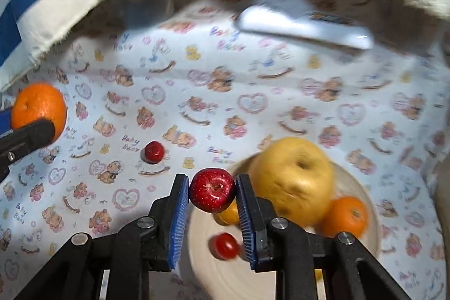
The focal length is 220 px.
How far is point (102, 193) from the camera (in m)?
0.247
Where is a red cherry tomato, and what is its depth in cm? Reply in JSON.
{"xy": [225, 245], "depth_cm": 17.6}
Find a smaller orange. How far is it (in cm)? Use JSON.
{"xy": [40, 99], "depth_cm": 12.1}
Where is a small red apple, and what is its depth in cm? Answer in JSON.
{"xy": [213, 188], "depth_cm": 11.3}
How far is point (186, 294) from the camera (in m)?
0.162
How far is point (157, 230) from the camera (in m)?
0.078
